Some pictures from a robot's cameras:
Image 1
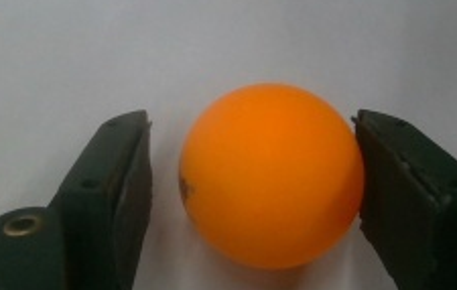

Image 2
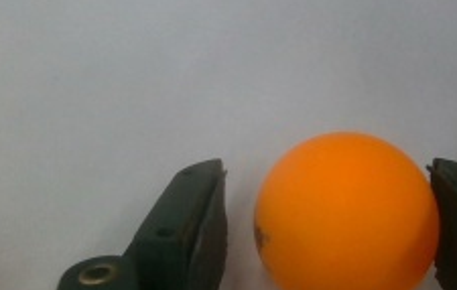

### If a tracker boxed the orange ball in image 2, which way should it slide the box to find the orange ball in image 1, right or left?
left

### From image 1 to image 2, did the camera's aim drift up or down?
up

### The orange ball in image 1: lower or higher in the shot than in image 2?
higher

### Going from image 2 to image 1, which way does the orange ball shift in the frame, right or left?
left

